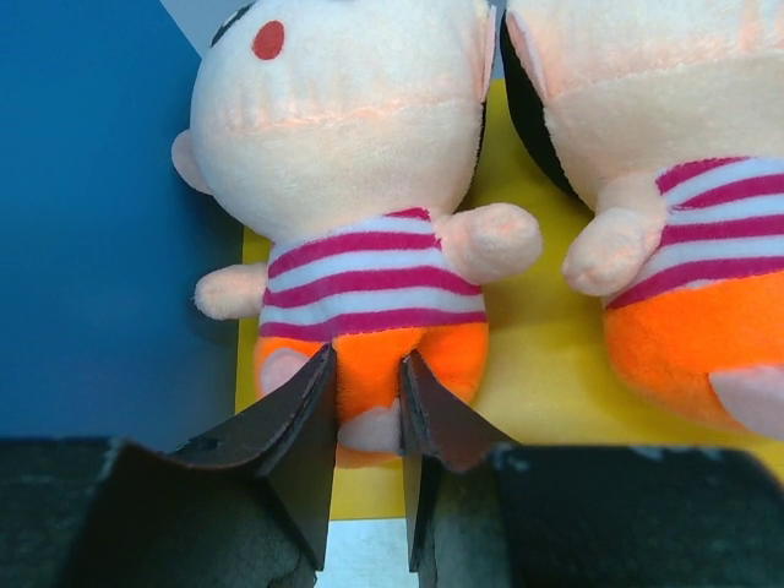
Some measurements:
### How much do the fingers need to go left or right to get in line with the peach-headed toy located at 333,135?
Left 1.2 cm

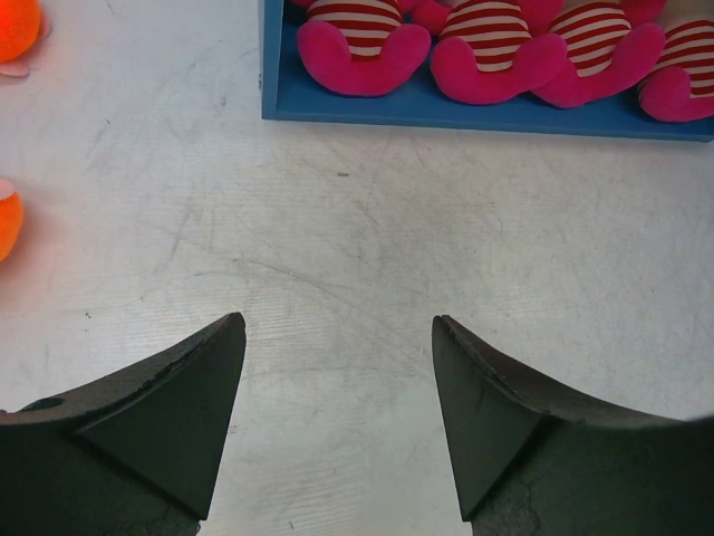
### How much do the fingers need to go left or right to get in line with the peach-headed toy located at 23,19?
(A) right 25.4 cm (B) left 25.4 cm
B

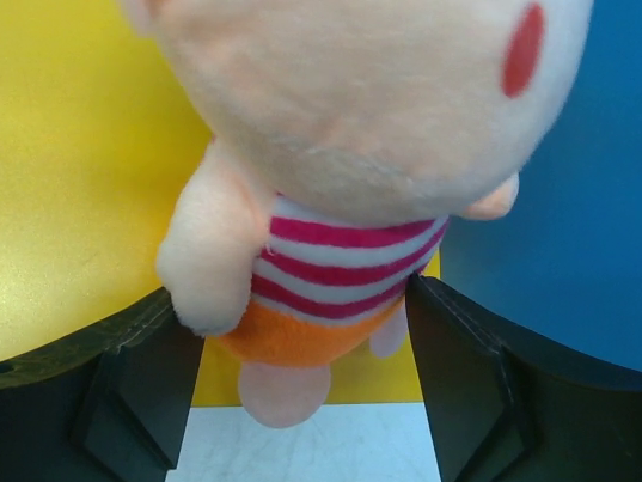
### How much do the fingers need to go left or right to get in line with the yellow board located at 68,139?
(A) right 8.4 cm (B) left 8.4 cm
B

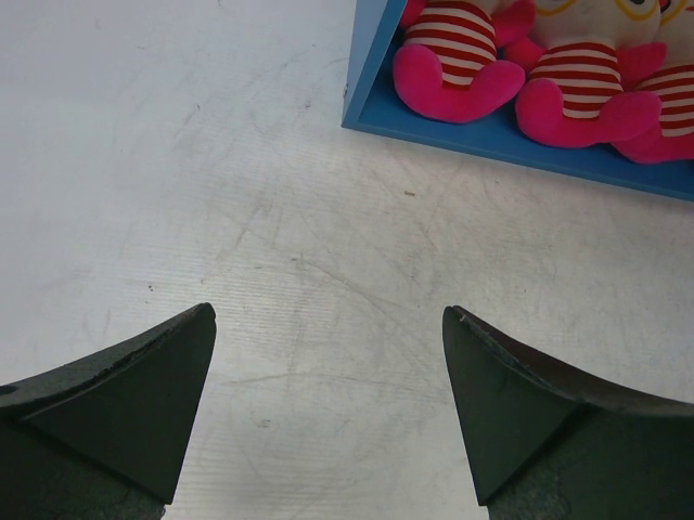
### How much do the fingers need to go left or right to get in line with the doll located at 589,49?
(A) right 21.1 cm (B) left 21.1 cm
A

